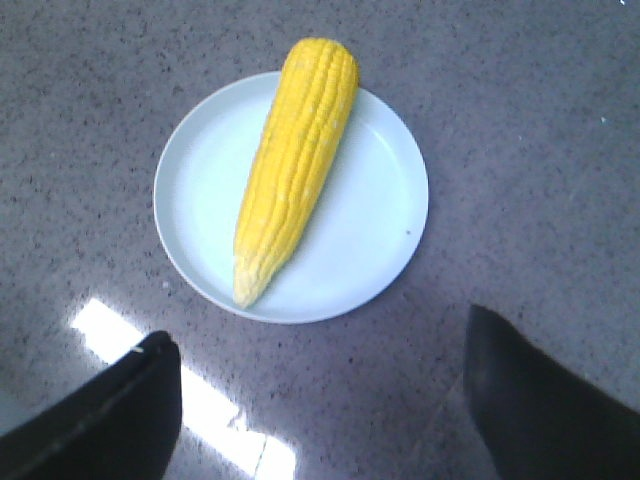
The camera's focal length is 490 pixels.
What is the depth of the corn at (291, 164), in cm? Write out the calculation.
Physical span ≈ 17.8 cm
Edge pixels: (246, 306), (332, 40)
Apparent span = sqrt((332 - 246)^2 + (306 - 40)^2) = 280 px
Depth = focal length * physical span / apparent span = 490 * 17.8 / 280 = 31.1 cm
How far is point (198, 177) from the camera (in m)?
0.35
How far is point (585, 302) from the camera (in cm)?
33.4
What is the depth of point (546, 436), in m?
0.08
